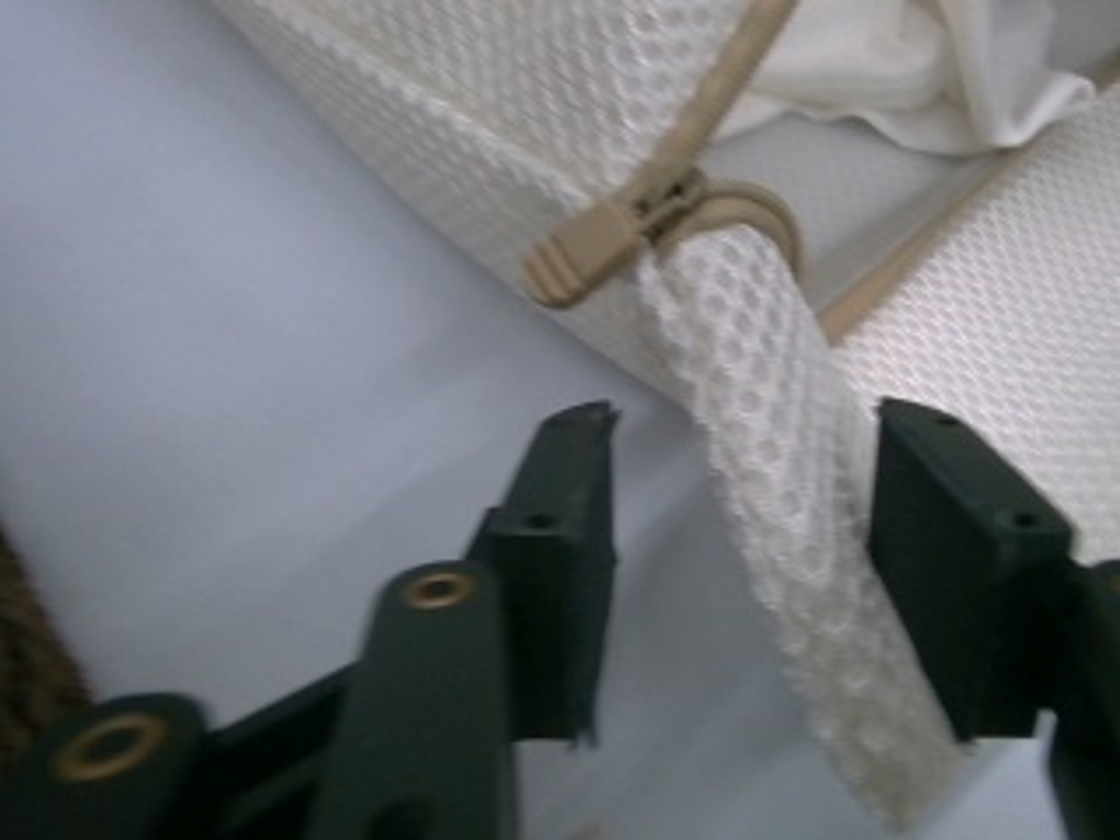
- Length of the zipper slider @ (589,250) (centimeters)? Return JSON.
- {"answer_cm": 2.5}
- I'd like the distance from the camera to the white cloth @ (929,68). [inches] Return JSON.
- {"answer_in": 6.9}
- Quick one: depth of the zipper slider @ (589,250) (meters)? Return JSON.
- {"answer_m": 0.087}
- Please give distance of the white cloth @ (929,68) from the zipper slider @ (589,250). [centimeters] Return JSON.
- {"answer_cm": 13.0}
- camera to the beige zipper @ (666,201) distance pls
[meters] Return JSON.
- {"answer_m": 0.089}
